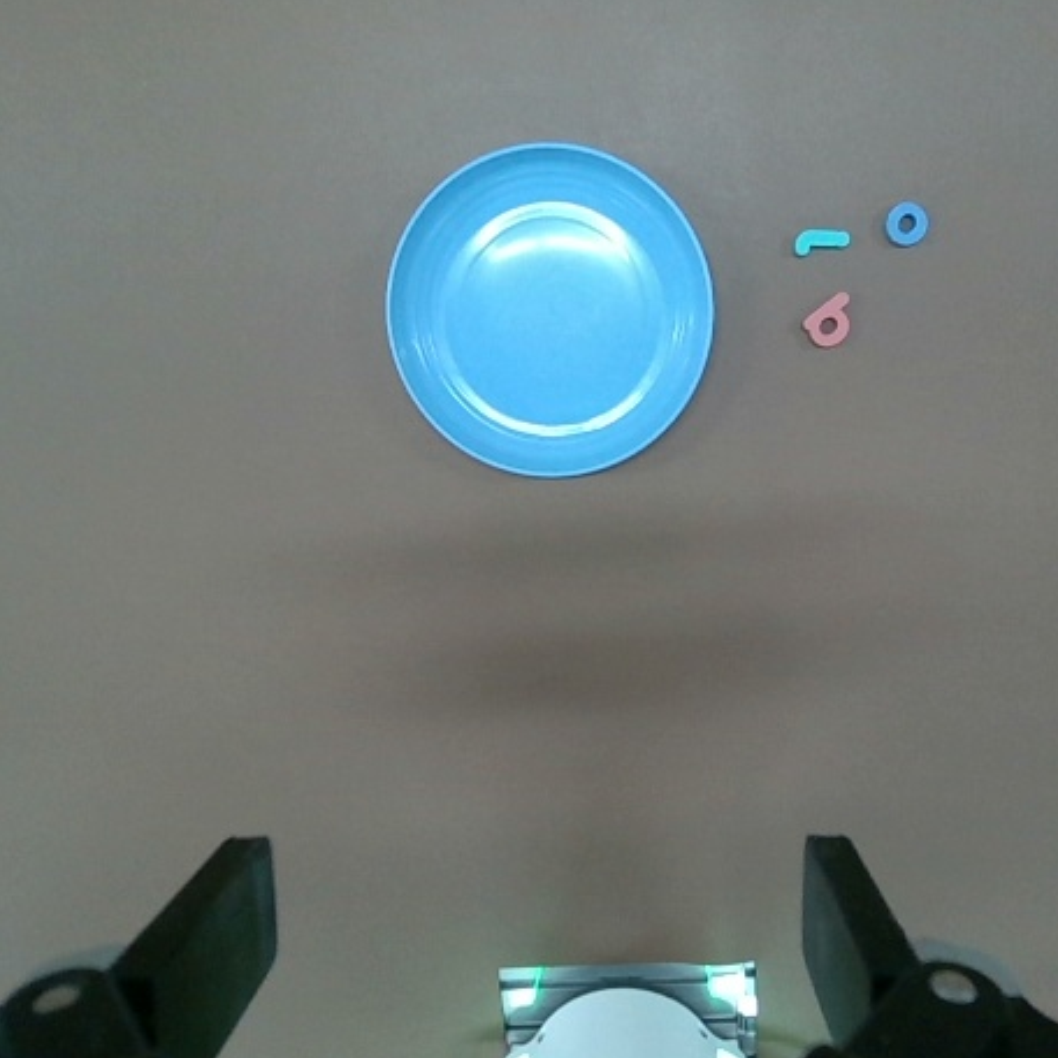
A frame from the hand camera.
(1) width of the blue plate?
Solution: 197 millimetres.
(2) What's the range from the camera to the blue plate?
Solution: 558 millimetres.
